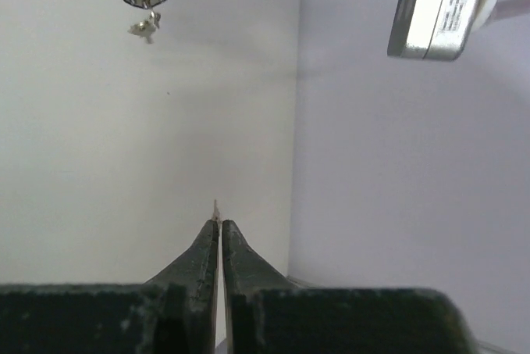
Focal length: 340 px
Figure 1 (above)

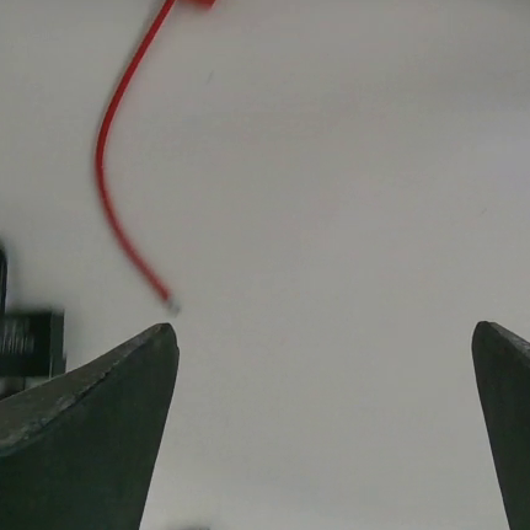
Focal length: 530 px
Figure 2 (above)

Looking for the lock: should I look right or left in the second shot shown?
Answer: left
